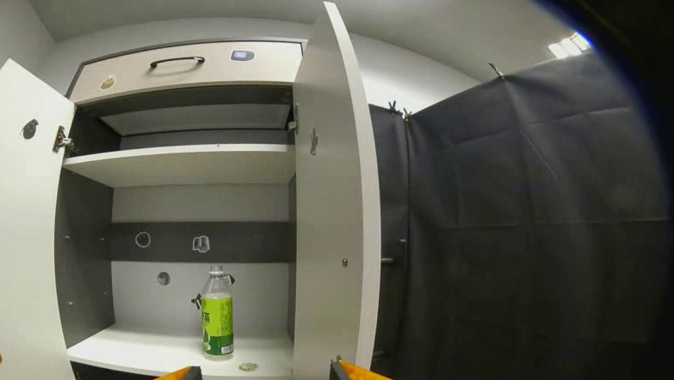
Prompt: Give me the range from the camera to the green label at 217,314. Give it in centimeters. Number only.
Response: 42

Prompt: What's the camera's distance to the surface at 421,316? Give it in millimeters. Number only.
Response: 1063

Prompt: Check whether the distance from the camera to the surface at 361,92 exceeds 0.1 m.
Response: yes

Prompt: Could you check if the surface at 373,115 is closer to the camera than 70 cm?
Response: no

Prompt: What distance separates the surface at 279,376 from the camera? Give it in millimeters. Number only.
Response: 367

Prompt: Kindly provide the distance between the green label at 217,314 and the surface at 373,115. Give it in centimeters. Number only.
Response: 125

